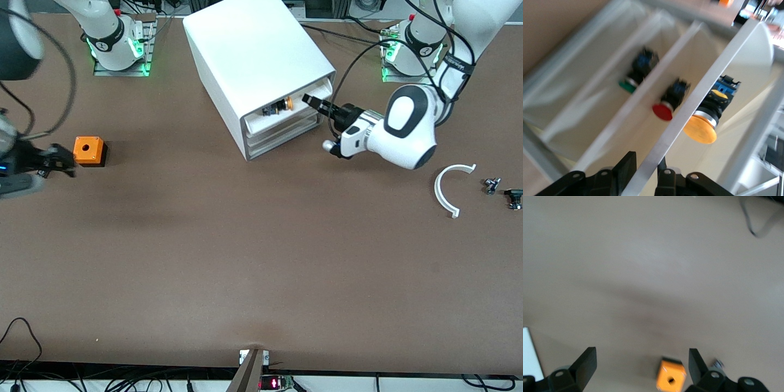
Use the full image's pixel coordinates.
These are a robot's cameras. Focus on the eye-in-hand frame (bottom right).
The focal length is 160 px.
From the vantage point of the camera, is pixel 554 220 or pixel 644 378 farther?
pixel 644 378

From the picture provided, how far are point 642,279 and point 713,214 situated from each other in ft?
0.961

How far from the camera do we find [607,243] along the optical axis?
1.585 feet

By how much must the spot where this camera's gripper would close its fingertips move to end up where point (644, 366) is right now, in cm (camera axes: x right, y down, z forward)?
(-2.4, 18.7, 37.6)

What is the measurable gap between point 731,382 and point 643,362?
0.475 meters

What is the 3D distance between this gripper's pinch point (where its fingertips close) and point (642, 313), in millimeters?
351

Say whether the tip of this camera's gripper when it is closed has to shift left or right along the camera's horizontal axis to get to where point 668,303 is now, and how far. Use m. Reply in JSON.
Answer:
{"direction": "right", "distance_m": 0.054}

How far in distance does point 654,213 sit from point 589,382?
599mm

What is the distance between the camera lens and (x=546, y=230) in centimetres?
47.6

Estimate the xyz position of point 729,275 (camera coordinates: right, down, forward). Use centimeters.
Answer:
(23.7, -6.0, 50.0)

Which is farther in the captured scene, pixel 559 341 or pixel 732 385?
pixel 559 341

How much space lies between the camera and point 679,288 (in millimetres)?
504

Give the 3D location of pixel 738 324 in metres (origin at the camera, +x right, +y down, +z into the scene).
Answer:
(0.281, 0.098, 0.522)

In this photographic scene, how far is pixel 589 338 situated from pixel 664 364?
0.851 feet

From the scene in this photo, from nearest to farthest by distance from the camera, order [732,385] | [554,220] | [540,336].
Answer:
[732,385]
[554,220]
[540,336]

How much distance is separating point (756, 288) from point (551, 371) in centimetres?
74.5

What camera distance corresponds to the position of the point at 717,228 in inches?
18.89

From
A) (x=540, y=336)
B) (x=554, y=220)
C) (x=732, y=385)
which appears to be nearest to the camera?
(x=732, y=385)

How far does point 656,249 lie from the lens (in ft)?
1.596

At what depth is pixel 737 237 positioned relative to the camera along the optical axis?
484 millimetres

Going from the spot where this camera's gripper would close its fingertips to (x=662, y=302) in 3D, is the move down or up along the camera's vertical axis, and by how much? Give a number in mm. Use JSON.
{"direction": "up", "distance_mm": 34}

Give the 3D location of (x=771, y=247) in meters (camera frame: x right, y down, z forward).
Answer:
(0.366, -0.148, 0.489)

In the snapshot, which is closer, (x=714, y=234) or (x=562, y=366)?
(x=714, y=234)

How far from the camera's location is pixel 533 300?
0.505m

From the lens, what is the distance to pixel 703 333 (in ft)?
1.724

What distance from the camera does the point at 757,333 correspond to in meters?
0.527

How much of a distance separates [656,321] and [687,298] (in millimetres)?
122
